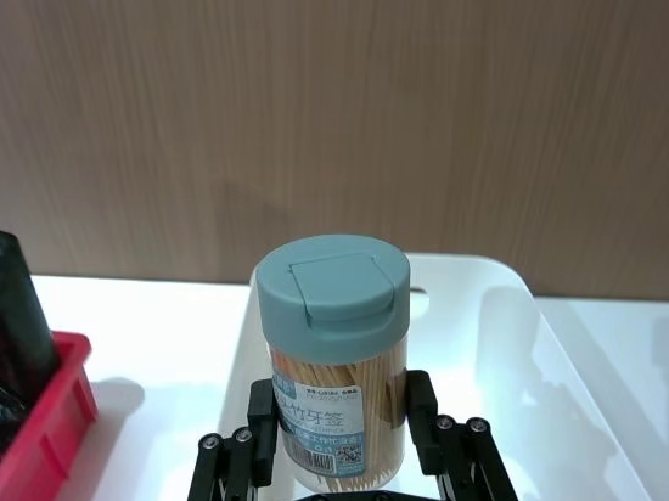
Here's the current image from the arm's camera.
Compute the depth of the spot at pixel [276, 212] in camera coordinates. [mm] 476 mm
Which object lies further away from the lens, the spot at pixel [249, 88] or the held swab jar? the spot at pixel [249, 88]
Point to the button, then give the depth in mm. This photo doesn't show any button.
